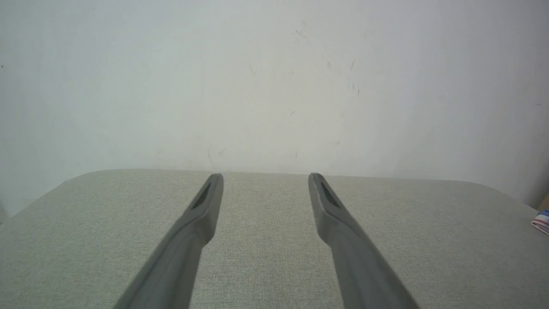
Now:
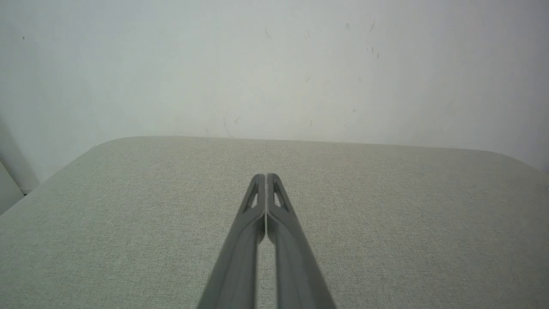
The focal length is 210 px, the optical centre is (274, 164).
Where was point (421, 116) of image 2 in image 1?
[403, 147]
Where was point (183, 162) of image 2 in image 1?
[159, 202]
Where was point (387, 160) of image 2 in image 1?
[372, 196]
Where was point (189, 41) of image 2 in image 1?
[174, 76]
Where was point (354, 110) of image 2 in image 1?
[338, 142]
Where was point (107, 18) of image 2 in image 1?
[91, 51]
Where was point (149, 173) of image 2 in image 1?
[121, 214]
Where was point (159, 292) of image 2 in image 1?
out of view
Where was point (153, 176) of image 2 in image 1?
[125, 219]
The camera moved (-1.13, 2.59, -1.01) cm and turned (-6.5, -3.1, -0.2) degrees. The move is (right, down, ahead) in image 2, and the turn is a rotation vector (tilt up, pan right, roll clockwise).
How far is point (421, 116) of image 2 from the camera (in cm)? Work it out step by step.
In image 1: (403, 147)
Lens distortion: small
With the camera's turn undone = (403, 147) rotated by (6.5, 3.1, 0.2) degrees = (422, 122)
Parallax in y = 122 - 116 = 6 px, too small to triangulate
Depth by eye ≈ 65.5 cm
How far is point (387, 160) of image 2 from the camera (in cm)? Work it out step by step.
In image 1: (372, 196)
Lens distortion: small
With the camera's turn undone = (372, 196) rotated by (6.5, 3.1, 0.2) degrees = (385, 173)
Parallax in y = 173 - 160 = 13 px
Pixels from centre = 173 - 164 = 9 px
Depth = (focal length * move down - pixels from centre * move ahead) / parallax = (210 * 2.59 - 9 * (-1.01)) / 13 = (543.9 - (-9.09)) / 13 = 552.99 / 13 = 42.5 cm
